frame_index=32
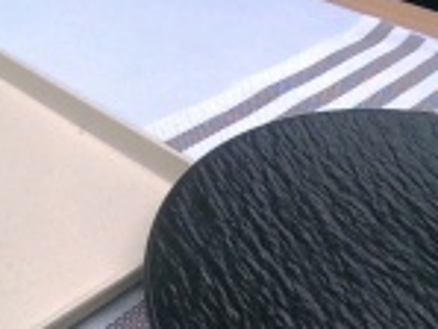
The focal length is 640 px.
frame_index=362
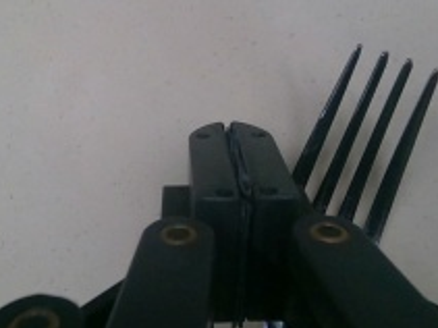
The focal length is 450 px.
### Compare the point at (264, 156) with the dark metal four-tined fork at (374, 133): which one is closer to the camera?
the point at (264, 156)

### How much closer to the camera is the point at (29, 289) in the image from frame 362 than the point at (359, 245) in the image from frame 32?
0.125 metres

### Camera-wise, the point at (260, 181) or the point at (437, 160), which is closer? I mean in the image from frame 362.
the point at (260, 181)

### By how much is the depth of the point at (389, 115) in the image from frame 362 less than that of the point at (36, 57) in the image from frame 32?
0.267 metres

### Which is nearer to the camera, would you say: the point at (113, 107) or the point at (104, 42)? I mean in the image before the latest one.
the point at (113, 107)

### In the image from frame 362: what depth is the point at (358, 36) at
0.124 metres

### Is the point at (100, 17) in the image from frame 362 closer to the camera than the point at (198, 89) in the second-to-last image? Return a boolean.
true

